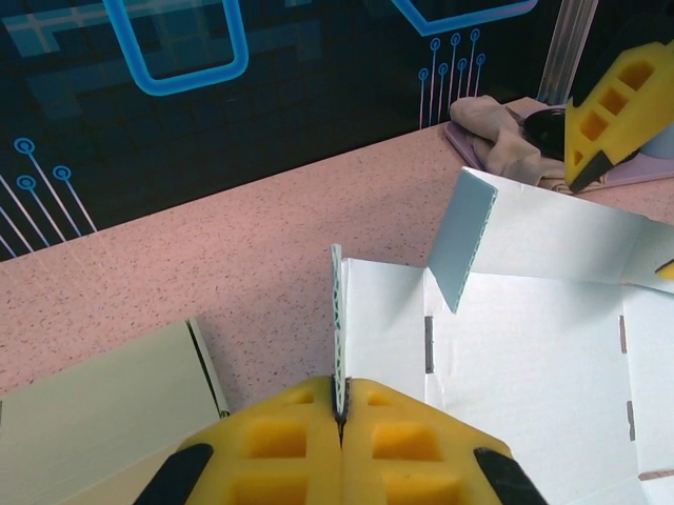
1. What is the distance between the camera and the paper box at <527, 337>? No need to be exact.
18 centimeters
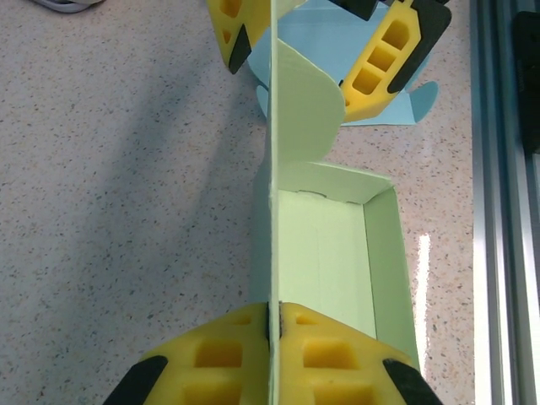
2. What is the distance between the camera and the point at <146, 218>? No need to be exact.
30 centimeters
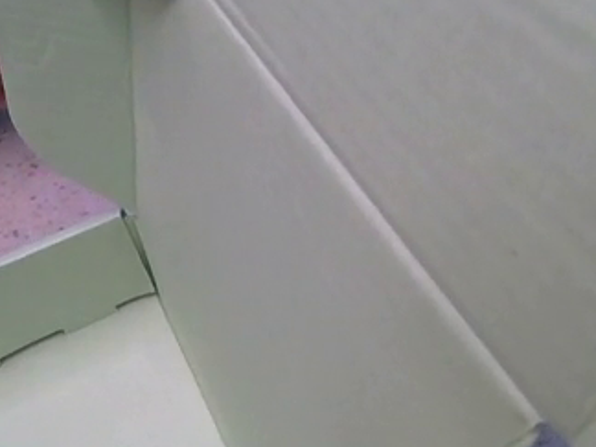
3. What is the distance between the camera and the point at <223, 366>? No need to be exact.
19 centimeters
